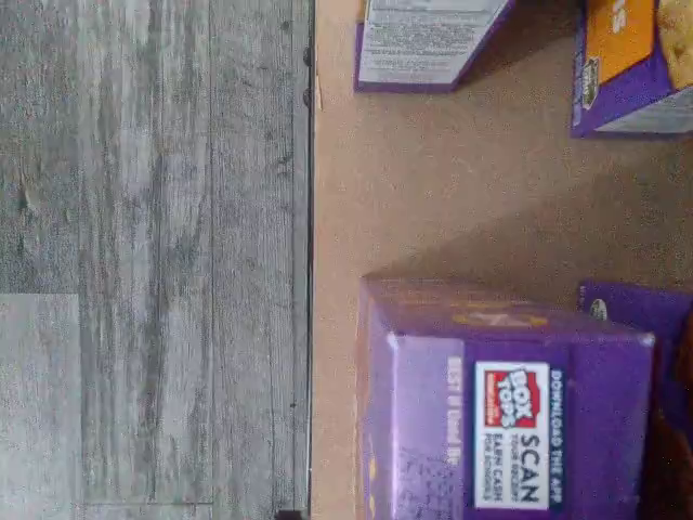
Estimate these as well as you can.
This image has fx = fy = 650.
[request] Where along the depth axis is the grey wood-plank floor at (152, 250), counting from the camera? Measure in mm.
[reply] The depth is 381 mm.
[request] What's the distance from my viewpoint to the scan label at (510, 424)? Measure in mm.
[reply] The scan label at (510, 424) sits about 112 mm away.
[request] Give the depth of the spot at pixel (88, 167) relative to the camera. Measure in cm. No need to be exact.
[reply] It's 38 cm away.
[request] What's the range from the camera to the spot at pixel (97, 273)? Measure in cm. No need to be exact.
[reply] Its depth is about 38 cm.
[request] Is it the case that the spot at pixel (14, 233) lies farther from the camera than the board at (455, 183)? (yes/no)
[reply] yes
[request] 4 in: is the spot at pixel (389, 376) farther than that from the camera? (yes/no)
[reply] yes
